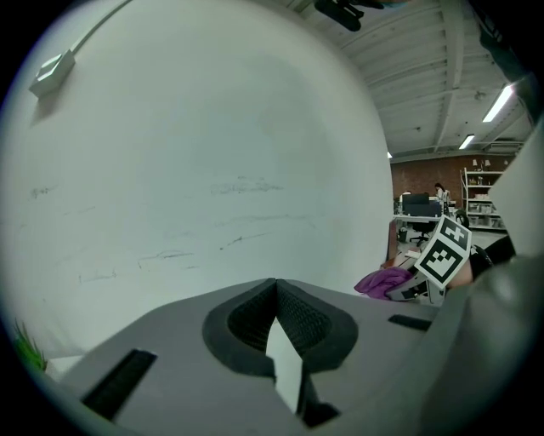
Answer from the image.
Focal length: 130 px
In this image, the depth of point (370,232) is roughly 57.6 centimetres.
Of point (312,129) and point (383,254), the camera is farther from point (383,254).
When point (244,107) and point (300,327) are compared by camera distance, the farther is point (244,107).
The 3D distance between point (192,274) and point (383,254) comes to 124.3 centimetres.
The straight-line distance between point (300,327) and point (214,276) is 17.0 centimetres.
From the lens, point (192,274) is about 17.1 centimetres away.
